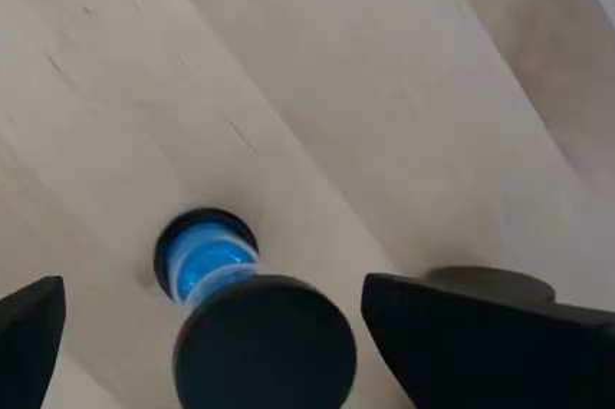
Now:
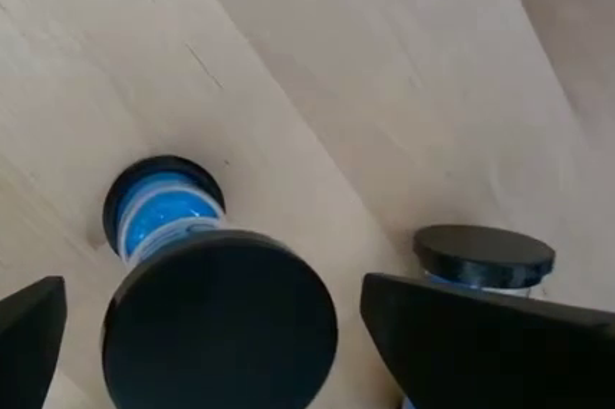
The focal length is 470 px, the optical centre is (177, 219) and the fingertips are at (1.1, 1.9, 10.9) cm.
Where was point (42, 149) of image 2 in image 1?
[103, 205]
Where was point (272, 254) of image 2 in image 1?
[301, 293]
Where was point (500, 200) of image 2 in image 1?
[503, 239]
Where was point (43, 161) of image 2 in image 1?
[104, 214]
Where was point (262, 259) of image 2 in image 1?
[293, 297]
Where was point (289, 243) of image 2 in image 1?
[317, 284]
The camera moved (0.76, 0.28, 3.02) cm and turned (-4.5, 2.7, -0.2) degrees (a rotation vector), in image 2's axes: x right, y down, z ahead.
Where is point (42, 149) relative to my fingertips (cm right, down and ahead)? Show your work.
Match in image 1: (103, 205)
Lens distortion: small
Without the rotation = (103, 205) rotated by (4.5, -2.7, 0.2) degrees = (80, 167)
Shift in x = 80 − 42 = 38 px
Pixels from centre = 80 − 177 = -97 px
Depth = (focal length × move right − pixels from centre × move ahead) ÷ shift = (470 × 0.76 − (-97) × 3.02) ÷ 38 = (357.2 − (-292.94)) ÷ 38 = 650.14 ÷ 38 = 17.1 cm
Right of the camera = (x − centre x) × depth ÷ focal length = (42 − 177) × 17.1 ÷ 470 = -4.9 cm
Down from the camera = (y − centre y) × depth ÷ focal length = (149 − 219) × 17.1 ÷ 470 = -2.5 cm
Offset = (right, down, depth) − fingertips = (-4.9, -2.5, 17.1) − (1.1, 1.9, 10.9) = (-6.0, -4.4, 6.2) cm
Is that point where the fingertips would close? no
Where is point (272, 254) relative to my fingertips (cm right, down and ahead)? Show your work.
Match in image 1: (301, 293)
Lens distortion: small
Without the rotation = (301, 293) rotated by (4.5, -2.7, 0.2) degrees = (276, 255)
Shift in x = 276 − 272 = 4 px, too small to triangulate
Estimated depth ≈ 9.2 cm
Right of the camera = (x − centre x) × depth ÷ focal length = (272 − 177) × 9.2 ÷ 470 = 1.9 cm
Down from the camera = (y − centre y) × depth ÷ focal length = (254 − 219) × 9.2 ÷ 470 = 0.7 cm
Offset = (right, down, depth) − fingertips = (1.9, 0.7, 9.2) − (1.1, 1.9, 10.9) = (0.8, -1.2, -1.7) cm
Is that point where the fingertips would close? maybe
